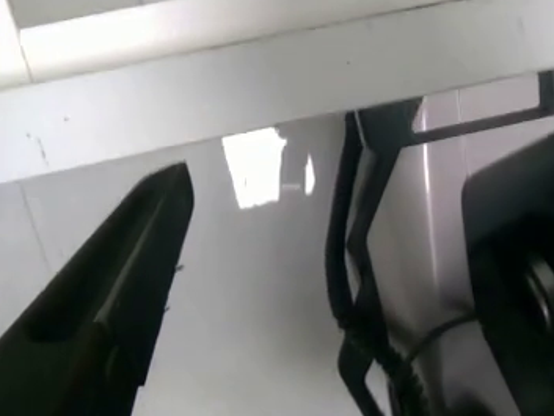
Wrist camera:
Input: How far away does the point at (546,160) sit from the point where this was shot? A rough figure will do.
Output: 41 cm
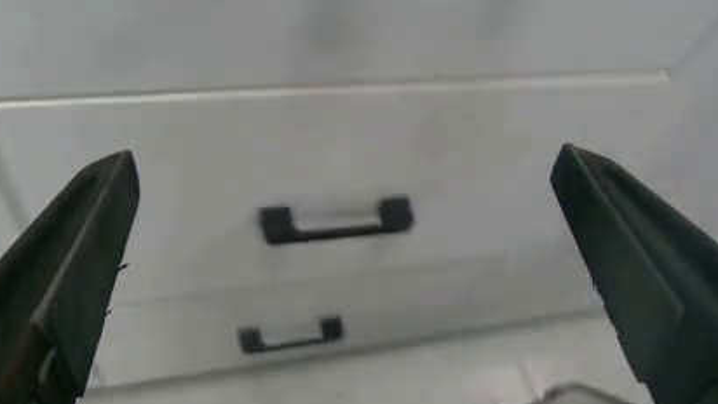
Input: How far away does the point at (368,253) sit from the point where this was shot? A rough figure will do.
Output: 43 cm
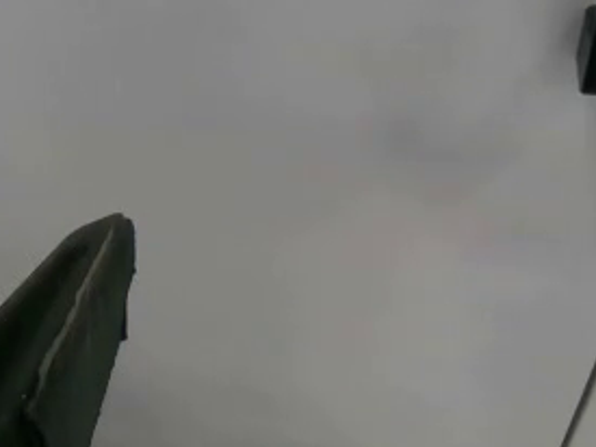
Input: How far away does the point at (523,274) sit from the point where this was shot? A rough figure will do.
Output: 27 cm
